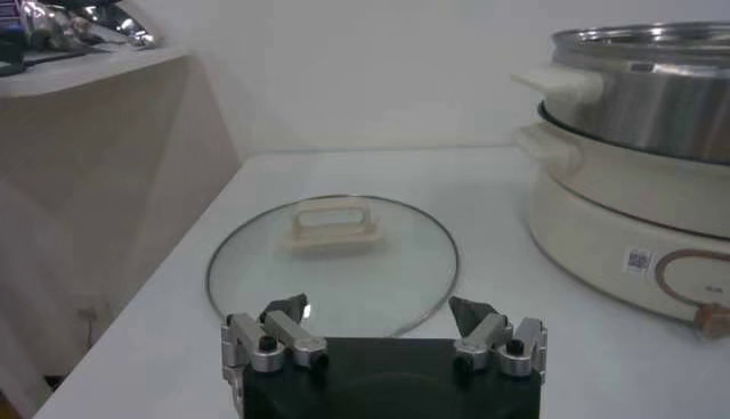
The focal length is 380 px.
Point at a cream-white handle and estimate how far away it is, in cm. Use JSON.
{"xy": [568, 84], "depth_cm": 30.3}
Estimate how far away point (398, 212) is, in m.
0.520
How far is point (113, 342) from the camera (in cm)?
34.3
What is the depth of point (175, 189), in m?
0.785
